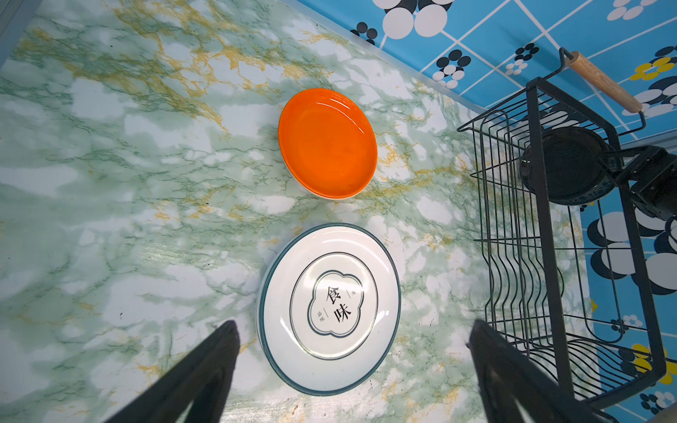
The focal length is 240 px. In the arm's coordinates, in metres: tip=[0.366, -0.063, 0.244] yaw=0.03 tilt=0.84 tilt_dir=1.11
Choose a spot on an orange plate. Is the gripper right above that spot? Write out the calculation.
Orange plate: at (325, 133)
Spot straight below the gripper: (270, 288)
Offset right in the picture: about 0.068 m
Offset up in the picture: about 0.202 m
Picture right, in the arm's axes = (cos(yaw), sin(yaw)) = (cos(0.03), sin(0.03)) = (1.000, 0.030)
Picture up, in the arm's axes = (-sin(yaw), cos(yaw)) = (-0.030, 1.000)
Move = offset right * picture right + offset up * picture up = 0.068 * (1.000, 0.030) + 0.202 * (-0.030, 1.000) = (0.062, 0.204) m
Goal = tip + move = (0.366, -0.063) + (0.062, 0.204) = (0.428, 0.141) m
Distance to move = sqrt(0.062^2 + 0.204^2) = 0.213 m
Lined up (within 0.02 m)? 0.213 >= 0.02, so no
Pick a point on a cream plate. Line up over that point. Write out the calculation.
Cream plate: at (328, 307)
Spot straight below the gripper: (270, 288)
Offset right in the picture: about 0.072 m
Offset up in the picture: about -0.025 m
Picture right, in the arm's axes = (cos(yaw), sin(yaw)) = (cos(0.03), sin(0.03)) = (1.000, 0.030)
Picture up, in the arm's axes = (-sin(yaw), cos(yaw)) = (-0.030, 1.000)
Move = offset right * picture right + offset up * picture up = 0.072 * (1.000, 0.030) + (-0.025) * (-0.030, 1.000) = (0.073, -0.023) m
Goal = tip + move = (0.366, -0.063) + (0.073, -0.023) = (0.439, -0.086) m
Distance to move = sqrt(0.073^2 + (-0.023)^2) = 0.077 m
Lined up already (within 0.02 m)? 0.077 >= 0.02, so no
